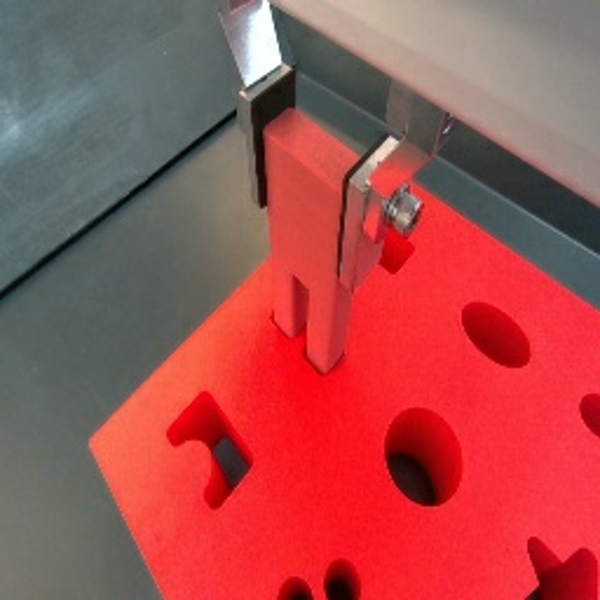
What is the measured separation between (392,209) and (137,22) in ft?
1.118

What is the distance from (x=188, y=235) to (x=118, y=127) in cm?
10.6

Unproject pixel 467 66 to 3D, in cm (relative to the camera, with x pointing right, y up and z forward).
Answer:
(3.3, 3.3, 6.8)

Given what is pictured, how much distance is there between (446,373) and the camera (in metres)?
0.185

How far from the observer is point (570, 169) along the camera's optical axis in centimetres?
6.3

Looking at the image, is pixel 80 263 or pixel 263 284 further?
pixel 80 263

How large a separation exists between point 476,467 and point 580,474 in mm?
44

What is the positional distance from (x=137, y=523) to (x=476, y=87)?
17.4cm

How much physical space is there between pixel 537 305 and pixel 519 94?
0.554 ft

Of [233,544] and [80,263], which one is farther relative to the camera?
[80,263]

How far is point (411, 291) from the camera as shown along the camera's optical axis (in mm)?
209

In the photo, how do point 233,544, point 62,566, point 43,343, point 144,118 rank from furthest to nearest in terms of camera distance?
point 144,118 → point 43,343 → point 62,566 → point 233,544

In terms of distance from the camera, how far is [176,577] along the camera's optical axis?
15.0cm

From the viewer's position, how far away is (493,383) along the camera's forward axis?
7.14 inches

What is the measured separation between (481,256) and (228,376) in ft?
0.515

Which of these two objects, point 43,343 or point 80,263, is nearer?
point 43,343

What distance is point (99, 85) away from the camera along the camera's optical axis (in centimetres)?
32.2

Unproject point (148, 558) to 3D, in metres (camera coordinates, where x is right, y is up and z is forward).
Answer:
(-0.061, -0.083, 0.154)

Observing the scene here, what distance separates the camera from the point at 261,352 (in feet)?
0.647

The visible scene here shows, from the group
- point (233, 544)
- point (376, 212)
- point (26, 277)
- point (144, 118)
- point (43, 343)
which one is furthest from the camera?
point (144, 118)

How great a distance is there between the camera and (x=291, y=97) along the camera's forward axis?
0.131m

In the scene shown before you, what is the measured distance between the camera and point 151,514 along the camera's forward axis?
162 millimetres

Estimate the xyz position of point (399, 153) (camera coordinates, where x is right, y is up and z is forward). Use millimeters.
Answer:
(30, 31, 104)
